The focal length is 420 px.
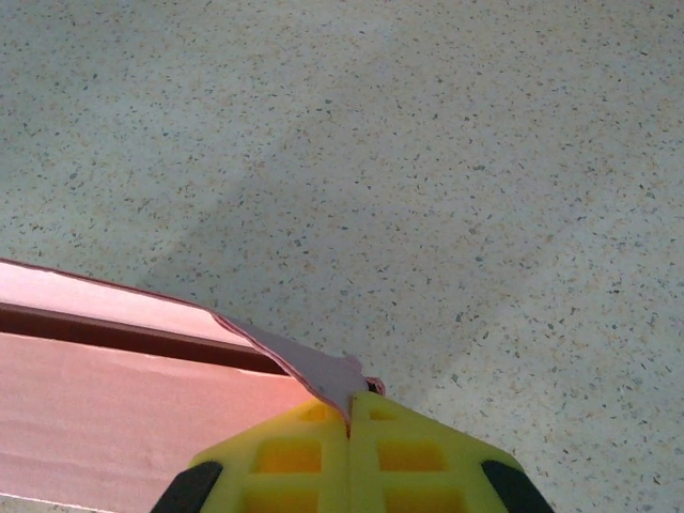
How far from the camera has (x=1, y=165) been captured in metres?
0.27

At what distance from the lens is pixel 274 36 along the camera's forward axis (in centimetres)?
30.8

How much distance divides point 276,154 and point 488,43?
0.576ft

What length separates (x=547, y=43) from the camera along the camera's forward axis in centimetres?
29.8

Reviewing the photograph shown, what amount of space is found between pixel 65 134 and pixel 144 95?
5.8cm

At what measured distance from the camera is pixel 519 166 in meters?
0.26

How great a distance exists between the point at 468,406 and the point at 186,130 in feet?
0.79

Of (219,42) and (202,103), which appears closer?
(202,103)

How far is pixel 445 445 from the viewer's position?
2.69 inches

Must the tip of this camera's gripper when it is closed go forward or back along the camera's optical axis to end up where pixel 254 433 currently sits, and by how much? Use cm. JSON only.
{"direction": "back", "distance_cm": 2.0}

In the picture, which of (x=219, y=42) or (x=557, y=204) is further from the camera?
(x=219, y=42)

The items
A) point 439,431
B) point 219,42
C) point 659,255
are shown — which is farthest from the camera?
point 219,42

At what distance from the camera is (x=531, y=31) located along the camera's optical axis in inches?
11.92

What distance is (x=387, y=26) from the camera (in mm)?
308

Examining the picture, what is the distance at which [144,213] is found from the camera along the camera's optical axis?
0.25 meters

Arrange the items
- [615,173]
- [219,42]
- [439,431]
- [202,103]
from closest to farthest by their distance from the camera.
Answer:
[439,431] < [615,173] < [202,103] < [219,42]

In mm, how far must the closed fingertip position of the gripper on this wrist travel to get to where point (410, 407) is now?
124

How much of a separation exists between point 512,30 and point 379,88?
0.11 meters

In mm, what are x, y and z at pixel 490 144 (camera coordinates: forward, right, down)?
(265, 93, -74)

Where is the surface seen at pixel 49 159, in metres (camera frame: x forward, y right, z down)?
(0.270, -0.192, -0.066)

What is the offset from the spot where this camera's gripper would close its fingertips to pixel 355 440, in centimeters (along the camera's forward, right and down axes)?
(-2.3, 0.1, -0.4)

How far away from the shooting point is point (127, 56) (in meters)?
0.30

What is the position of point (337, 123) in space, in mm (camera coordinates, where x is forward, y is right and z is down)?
(275, -4, -90)

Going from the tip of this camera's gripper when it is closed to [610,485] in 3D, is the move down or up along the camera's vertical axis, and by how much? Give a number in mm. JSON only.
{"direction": "down", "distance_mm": 69}

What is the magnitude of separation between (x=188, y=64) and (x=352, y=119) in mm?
129

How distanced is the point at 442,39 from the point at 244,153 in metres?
0.17

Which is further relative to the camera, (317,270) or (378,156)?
(378,156)
